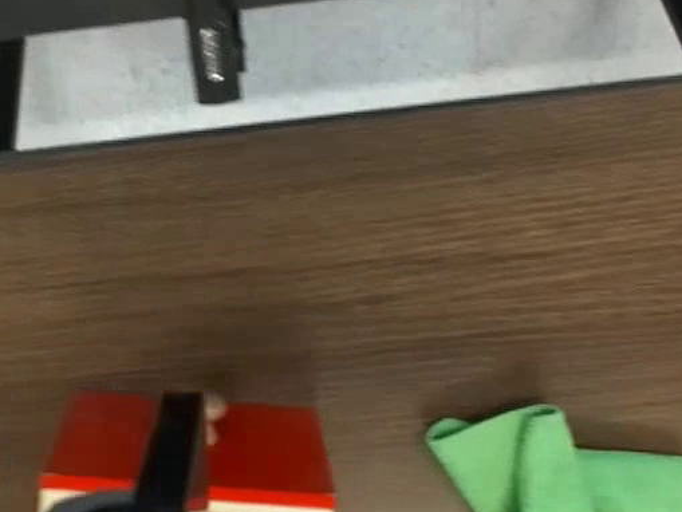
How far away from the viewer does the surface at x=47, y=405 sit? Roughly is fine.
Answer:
I'd estimate 47 centimeters.
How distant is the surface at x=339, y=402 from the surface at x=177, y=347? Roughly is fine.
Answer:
That's roughly 8 centimeters.
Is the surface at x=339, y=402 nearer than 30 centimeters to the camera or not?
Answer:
No
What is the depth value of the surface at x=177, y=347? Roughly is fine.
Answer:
Looks like 46 centimeters.
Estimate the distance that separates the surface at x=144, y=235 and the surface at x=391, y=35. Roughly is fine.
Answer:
It's about 81 centimeters.
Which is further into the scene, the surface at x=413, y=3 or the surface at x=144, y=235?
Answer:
It's the surface at x=413, y=3.
